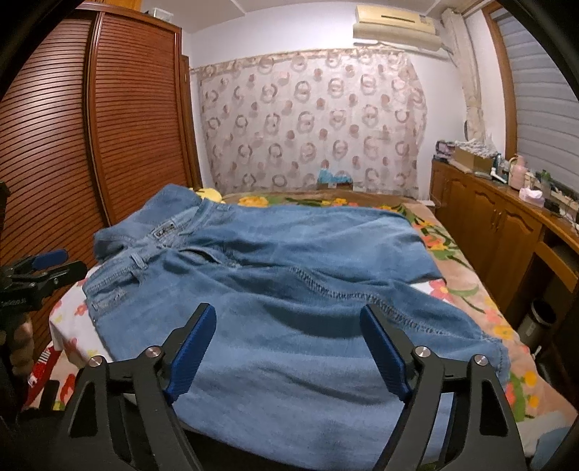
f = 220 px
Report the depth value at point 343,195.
56.8 inches

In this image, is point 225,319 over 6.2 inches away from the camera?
Yes

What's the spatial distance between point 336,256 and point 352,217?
6.2 inches

